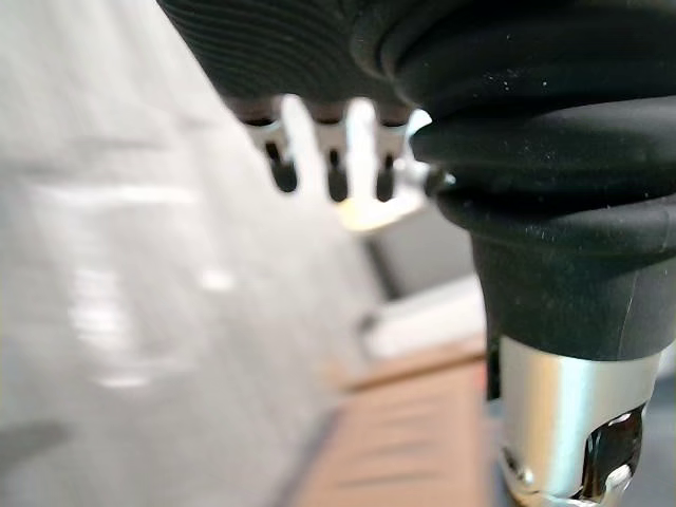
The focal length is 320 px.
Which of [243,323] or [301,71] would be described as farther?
[243,323]

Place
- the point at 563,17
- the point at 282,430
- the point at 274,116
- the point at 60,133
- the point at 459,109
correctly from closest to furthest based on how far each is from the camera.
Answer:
the point at 563,17
the point at 459,109
the point at 274,116
the point at 60,133
the point at 282,430

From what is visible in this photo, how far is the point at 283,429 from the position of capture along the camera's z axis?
874 millimetres

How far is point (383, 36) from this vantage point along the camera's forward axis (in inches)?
2.64

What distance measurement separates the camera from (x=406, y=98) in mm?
77

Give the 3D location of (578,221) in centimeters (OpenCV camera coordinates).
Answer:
(4.0, -0.7, 5.6)

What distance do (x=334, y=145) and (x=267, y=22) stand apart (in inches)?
3.52

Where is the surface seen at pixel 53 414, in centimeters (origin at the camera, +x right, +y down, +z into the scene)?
(-43.8, 22.6, 47.5)

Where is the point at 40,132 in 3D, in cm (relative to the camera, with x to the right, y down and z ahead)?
(-57.1, -24.2, 59.3)

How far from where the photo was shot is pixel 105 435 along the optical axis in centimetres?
52.2

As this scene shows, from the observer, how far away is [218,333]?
80.1cm

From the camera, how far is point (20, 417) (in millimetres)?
440

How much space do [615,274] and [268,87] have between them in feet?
0.309

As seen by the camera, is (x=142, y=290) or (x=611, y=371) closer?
(x=611, y=371)

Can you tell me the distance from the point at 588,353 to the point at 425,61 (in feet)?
0.228

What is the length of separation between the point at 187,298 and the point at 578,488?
2.639ft

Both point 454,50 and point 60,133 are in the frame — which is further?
point 60,133

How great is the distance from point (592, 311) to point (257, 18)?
91 millimetres

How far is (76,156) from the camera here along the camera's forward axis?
0.641 meters

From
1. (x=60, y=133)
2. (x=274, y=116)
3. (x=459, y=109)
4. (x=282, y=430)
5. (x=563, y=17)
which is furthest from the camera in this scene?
(x=282, y=430)

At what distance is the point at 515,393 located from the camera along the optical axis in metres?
0.081

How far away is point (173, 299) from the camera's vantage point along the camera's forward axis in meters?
0.726

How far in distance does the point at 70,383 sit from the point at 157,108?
0.727 meters
